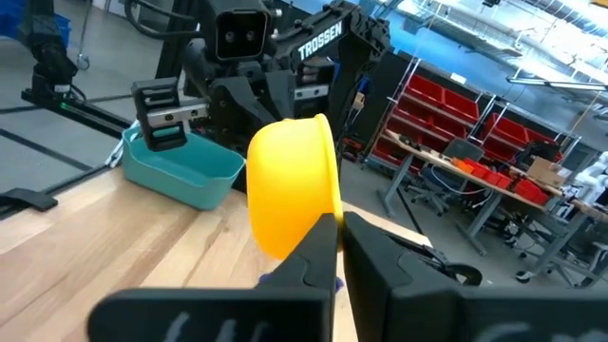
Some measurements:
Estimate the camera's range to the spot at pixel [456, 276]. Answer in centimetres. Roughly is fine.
The spot at pixel [456, 276] sits about 67 centimetres away.
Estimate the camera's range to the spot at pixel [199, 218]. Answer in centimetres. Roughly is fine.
The spot at pixel [199, 218] sits about 51 centimetres away.
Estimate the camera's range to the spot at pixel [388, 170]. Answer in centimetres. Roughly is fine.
The spot at pixel [388, 170] sits about 395 centimetres away.
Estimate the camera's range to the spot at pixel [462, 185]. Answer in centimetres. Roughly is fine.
The spot at pixel [462, 185] sits about 345 centimetres away.
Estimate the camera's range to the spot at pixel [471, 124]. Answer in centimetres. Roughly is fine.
The spot at pixel [471, 124] sits about 364 centimetres away.
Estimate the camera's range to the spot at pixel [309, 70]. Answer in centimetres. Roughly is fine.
The spot at pixel [309, 70] sits about 32 centimetres away.
